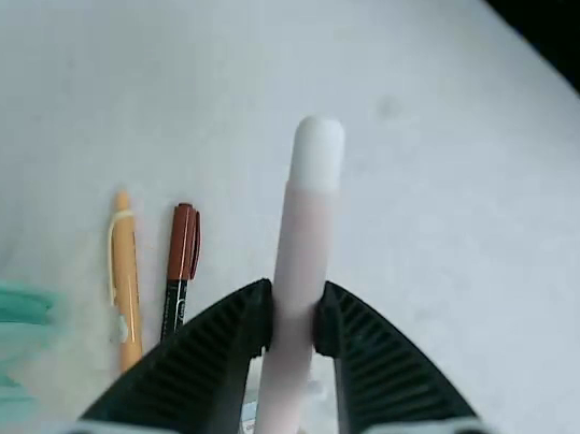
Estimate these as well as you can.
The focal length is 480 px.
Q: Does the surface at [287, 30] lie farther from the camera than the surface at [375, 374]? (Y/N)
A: Y
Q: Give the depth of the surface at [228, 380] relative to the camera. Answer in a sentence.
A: The distance between the camera and the surface at [228, 380] comes out to 9.6 cm.
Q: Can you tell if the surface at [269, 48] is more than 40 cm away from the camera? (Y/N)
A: N
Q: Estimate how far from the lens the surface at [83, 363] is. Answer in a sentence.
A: The z-distance from the camera to the surface at [83, 363] is 25.5 cm.
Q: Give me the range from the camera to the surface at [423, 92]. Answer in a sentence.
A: The surface at [423, 92] lies at roughly 30.3 cm from the camera.
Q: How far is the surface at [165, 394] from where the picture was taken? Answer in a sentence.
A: The range from the camera to the surface at [165, 394] is 8.8 cm.
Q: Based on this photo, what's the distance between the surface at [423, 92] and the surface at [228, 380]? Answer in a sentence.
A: Measured point to point, the surface at [423, 92] and the surface at [228, 380] are 25.4 cm apart.
